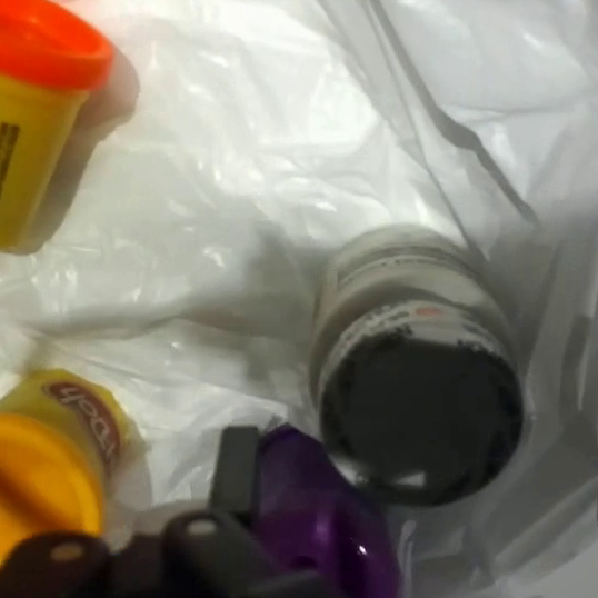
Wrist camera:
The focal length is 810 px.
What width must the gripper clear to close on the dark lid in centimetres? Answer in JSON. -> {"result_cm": 3.8}
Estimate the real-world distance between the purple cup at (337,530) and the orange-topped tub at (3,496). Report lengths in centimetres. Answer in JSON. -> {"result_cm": 8.5}
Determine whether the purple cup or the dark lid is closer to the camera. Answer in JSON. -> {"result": "dark lid"}
